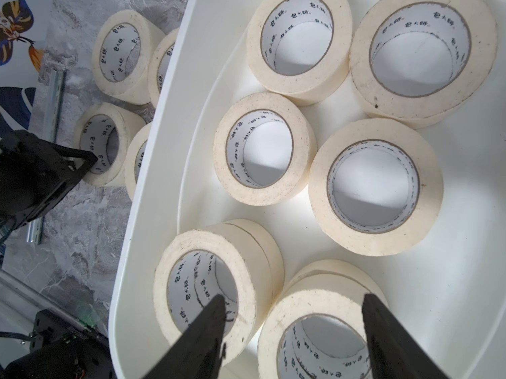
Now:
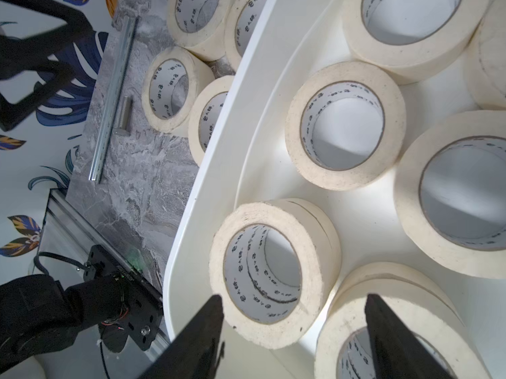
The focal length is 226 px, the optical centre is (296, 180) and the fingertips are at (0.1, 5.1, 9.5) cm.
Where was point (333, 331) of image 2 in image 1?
[269, 333]
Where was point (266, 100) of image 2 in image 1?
[192, 135]
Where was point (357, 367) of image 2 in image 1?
[306, 363]
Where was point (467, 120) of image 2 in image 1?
[352, 129]
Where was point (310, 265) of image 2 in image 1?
[242, 277]
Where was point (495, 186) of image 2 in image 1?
[391, 177]
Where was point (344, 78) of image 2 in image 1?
[255, 107]
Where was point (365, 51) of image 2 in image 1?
[268, 83]
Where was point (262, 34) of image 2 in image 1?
[173, 77]
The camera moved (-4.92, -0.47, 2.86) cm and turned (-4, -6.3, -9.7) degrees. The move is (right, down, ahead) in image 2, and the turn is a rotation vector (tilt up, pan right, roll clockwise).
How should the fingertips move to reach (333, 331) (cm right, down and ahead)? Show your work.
Same point in image 1: (269, 333)
Lens distortion: small
Without the rotation = (269, 333) rotated by (4, 6.3, 9.7) degrees = (272, 305)
Disparity in x = 272 − 333 = -61 px
Pixels from centre = 272 − 296 = -24 px
Depth = (focal length × move right − pixels from centre × move ahead) ÷ disparity = (226 × (-4.92) − (-24) × 2.86) ÷ (-61) = (-1111.92 − (-68.64)) ÷ (-61) = -1043.28 ÷ (-61) = 17.1 cm
Right of the camera ≈ 2.8 cm
Down from the camera ≈ 10.7 cm
From the fingertips = (right, down, depth) − fingertips = (2.8, 10.7, 17.1) − (0.1, 5.1, 9.5) = (2.7, 5.6, 7.6) cm
If I closed now, would that point be between the fingertips? no
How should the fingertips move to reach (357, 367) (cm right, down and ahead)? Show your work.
Same point in image 1: (306, 363)
Lens distortion: small
Without the rotation = (306, 363) rotated by (4, 6.3, 9.7) degrees = (301, 340)
Disparity in x = 301 − 357 = -56 px
Pixels from centre = 301 − 296 = 5 px
Depth = (focal length × move right − pixels from centre × move ahead) ÷ disparity = (226 × (-4.92) − 5 × 2.86) ÷ (-56) = (-1111.92 − 14.3) ÷ (-56) = -1126.22 ÷ (-56) = 20.1 cm
Right of the camera ≈ 5.5 cm
Down from the camera ≈ 15.6 cm
From the fingertips = (right, down, depth) − fingertips = (5.5, 15.6, 20.1) − (0.1, 5.1, 9.5) = (5.4, 10.5, 10.6) cm
If I closed now, would that point be between the fingertips? no
